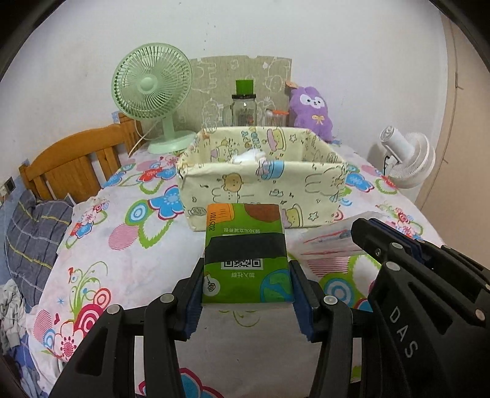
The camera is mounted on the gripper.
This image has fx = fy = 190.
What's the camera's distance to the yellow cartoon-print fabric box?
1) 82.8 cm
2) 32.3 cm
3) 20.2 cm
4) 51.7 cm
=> 3)
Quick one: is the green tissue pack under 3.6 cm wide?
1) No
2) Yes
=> 1)
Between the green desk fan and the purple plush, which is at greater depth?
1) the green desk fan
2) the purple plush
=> 2)
